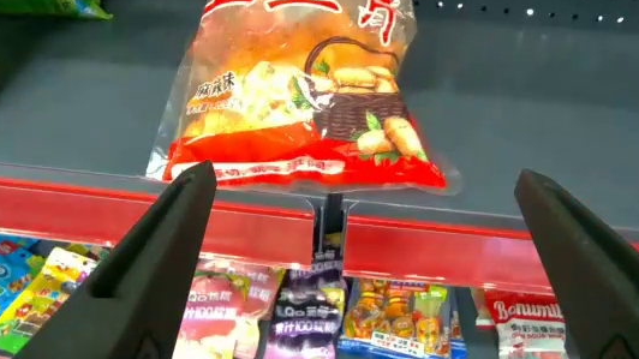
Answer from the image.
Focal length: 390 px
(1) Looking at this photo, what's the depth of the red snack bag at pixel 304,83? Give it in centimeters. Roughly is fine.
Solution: 24 centimeters, roughly.
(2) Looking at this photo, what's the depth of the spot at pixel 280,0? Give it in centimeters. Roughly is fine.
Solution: 26 centimeters, roughly.
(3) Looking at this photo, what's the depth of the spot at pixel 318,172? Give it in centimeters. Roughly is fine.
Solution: 25 centimeters, roughly.
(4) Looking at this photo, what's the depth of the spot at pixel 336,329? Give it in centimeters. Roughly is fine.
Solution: 58 centimeters, roughly.
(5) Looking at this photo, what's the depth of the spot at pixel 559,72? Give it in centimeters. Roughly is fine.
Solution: 36 centimeters, roughly.
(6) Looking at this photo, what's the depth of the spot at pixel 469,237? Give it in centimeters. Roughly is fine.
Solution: 24 centimeters, roughly.
